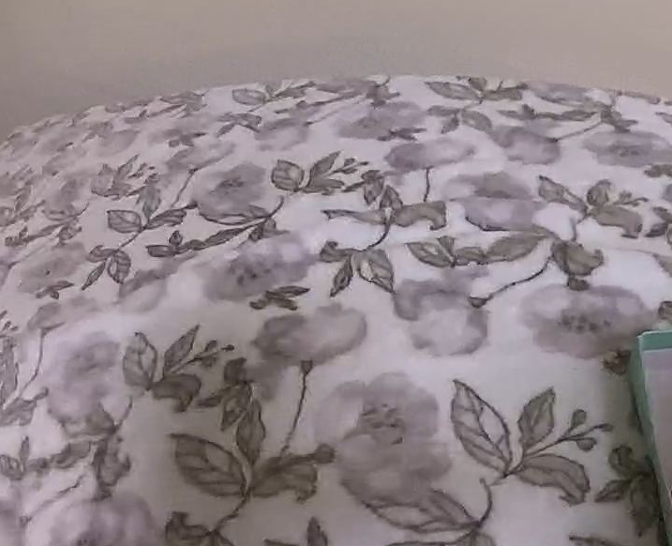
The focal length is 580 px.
[request] In three-dimensional space, how far apart are point (619, 102) and point (511, 80), in mm? Answer in JSON.
[reply] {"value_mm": 103}
[request] Which is the far one, point (511, 80) or point (308, 357)? Answer in JSON.
[reply] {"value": "point (511, 80)"}
[request] Measured from the camera, is point (619, 102) farther than point (184, 376)? Answer in JSON.
[reply] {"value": true}
[request] Point (184, 376) to point (472, 325), how far, in mm? Answer in JSON.
[reply] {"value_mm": 167}
[request] How far does point (472, 325) lie from the point of view of this shot, in mm? Answer in JSON.
[reply] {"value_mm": 305}
[request] How far off is point (422, 329) from whoever took this picture, in mm? Answer in JSON.
[reply] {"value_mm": 310}
[request] Checking: how far is point (593, 37) from my camera right now, in mm? Answer in JSON.
[reply] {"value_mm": 465}
